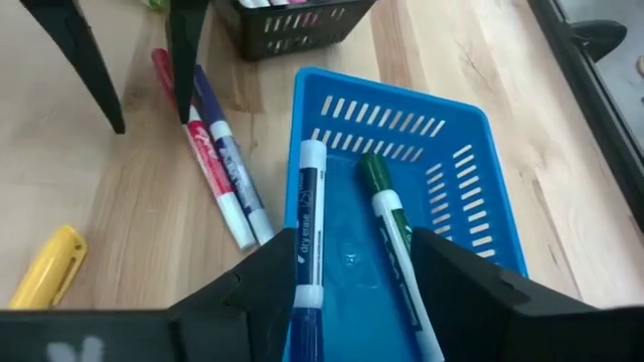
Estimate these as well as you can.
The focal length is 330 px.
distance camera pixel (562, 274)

The distance from the camera to pixel (562, 274) is 230 millimeters.

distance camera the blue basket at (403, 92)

The distance from the camera to the blue basket at (403, 92) is 176 millimeters.

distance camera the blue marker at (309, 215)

The distance from the camera to the blue marker at (309, 215) is 166 millimeters.

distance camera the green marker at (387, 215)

The distance from the camera to the green marker at (387, 215) is 188 millimeters.

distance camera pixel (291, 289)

The distance from the camera to pixel (291, 289) is 92 millimeters.

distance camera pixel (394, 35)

The distance from the camera to pixel (394, 35) is 292 millimeters.

